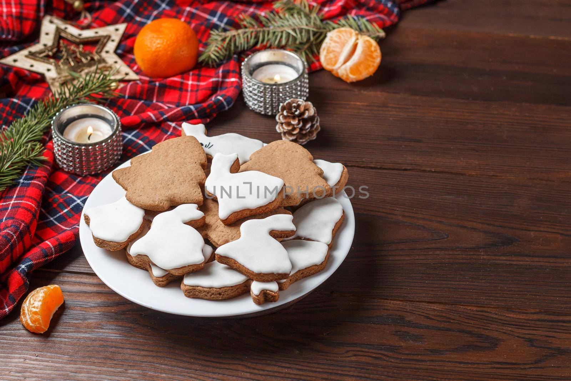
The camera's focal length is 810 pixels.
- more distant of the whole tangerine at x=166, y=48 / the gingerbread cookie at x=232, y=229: the whole tangerine
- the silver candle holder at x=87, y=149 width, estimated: 0.072 m
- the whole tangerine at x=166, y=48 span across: 0.065 m
